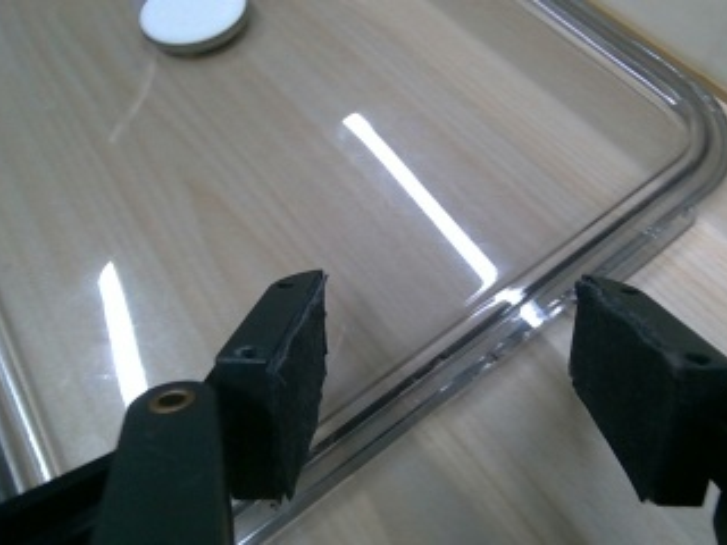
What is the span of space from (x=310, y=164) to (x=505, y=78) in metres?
0.072

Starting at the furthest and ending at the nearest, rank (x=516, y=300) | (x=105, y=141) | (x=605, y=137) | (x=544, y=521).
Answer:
(x=105, y=141)
(x=605, y=137)
(x=516, y=300)
(x=544, y=521)

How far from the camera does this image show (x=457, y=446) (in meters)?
0.116

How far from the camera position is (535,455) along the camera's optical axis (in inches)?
4.45

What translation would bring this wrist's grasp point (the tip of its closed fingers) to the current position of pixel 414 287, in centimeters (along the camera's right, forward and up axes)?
(-0.3, 2.4, 0.2)

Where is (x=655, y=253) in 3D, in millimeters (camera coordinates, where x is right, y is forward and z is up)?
(80, 130, 5)

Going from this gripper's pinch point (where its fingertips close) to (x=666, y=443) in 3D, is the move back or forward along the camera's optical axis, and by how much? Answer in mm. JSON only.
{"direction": "back", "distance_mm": 46}

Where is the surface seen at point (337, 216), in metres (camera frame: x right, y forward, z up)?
(-0.007, 0.150, 0.017)

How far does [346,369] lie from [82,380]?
0.235 ft

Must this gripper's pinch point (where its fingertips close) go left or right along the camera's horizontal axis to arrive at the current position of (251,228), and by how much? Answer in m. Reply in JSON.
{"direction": "left", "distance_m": 0.051}

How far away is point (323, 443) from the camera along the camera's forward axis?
12.1cm

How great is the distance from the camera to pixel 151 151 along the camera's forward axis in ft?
0.567

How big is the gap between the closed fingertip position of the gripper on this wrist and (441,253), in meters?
0.031

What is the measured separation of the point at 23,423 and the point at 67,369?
25 millimetres

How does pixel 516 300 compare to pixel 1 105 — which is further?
pixel 1 105

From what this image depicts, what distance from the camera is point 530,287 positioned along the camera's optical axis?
13.1cm

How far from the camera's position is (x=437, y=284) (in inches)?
5.32

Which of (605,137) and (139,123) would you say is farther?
(139,123)

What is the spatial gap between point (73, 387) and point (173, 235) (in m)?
0.050

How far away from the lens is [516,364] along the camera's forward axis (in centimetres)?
12.3

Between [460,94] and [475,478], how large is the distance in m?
0.121

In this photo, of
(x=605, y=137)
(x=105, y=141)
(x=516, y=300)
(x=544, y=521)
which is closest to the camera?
(x=544, y=521)

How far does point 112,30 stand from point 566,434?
0.221 metres

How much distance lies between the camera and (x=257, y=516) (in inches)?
3.91

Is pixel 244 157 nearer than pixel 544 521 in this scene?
No

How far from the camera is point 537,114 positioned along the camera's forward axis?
0.516 feet

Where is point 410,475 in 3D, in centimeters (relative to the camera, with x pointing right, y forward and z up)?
(1.1, 11.5, -4.8)
